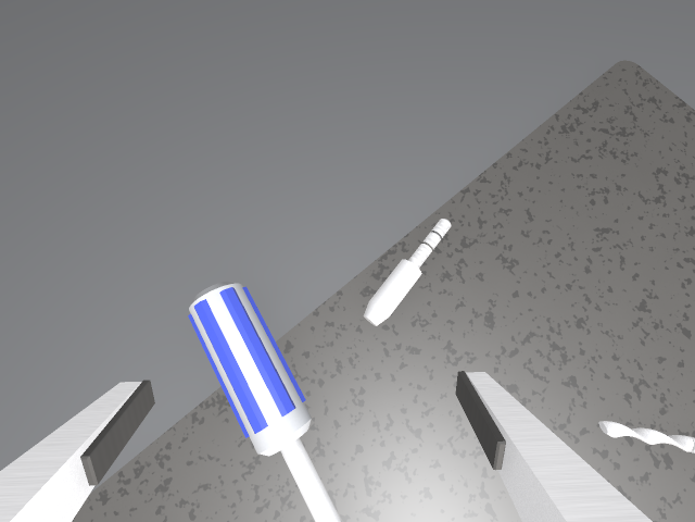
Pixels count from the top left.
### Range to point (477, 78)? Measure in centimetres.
Point (477, 78) sits about 20.4 cm away.

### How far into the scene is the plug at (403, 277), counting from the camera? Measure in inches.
About 6.2 in from the camera.

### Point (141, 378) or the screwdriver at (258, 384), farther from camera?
Farther: point (141, 378)

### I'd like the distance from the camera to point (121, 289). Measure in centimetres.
16.7 cm.

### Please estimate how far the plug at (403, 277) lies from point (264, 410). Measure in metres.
About 0.080 m apart.

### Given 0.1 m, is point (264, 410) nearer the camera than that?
No.

